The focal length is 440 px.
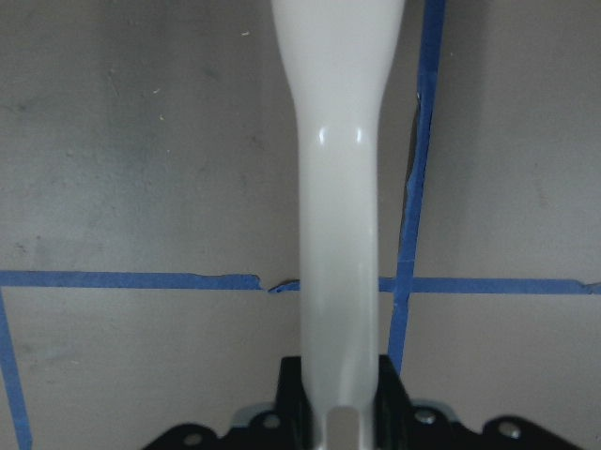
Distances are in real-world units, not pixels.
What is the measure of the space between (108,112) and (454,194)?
184 mm

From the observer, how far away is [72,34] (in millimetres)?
205

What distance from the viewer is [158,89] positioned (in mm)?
214

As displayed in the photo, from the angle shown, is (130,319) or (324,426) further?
(130,319)

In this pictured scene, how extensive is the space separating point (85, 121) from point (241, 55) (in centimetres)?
8.5

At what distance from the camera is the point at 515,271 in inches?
9.89

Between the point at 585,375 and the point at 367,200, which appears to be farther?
the point at 585,375

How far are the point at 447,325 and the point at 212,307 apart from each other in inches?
5.54

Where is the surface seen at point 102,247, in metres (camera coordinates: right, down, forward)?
(-0.110, 0.011, 0.241)

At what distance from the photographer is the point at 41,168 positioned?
0.741 feet

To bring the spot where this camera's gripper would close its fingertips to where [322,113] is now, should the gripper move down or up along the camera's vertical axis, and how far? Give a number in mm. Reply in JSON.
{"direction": "up", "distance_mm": 89}

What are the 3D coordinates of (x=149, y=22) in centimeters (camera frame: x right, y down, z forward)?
(-7.1, -9.6, 20.4)

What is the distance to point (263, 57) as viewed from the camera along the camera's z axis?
0.210m

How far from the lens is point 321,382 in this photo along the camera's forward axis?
5.05 inches

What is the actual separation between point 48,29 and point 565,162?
26.7cm

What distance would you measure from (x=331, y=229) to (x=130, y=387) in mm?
215

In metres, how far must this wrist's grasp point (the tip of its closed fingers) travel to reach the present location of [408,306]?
0.110

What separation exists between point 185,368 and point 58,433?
10.1cm

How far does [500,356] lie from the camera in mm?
271

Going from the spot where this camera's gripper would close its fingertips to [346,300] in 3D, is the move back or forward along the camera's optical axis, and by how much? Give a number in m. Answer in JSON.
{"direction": "back", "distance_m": 0.035}

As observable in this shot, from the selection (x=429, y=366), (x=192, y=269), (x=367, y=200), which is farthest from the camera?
(x=429, y=366)

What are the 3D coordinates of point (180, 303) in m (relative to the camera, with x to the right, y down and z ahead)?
(-0.071, 0.045, 0.254)

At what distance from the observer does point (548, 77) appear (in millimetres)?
215

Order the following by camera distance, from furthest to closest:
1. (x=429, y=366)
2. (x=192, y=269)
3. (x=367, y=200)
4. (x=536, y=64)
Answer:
1. (x=429, y=366)
2. (x=192, y=269)
3. (x=536, y=64)
4. (x=367, y=200)

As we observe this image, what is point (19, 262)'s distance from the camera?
24.3 centimetres

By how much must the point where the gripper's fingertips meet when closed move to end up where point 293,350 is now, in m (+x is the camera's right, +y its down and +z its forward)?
(-0.017, 0.018, 0.106)

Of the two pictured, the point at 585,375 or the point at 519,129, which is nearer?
the point at 519,129
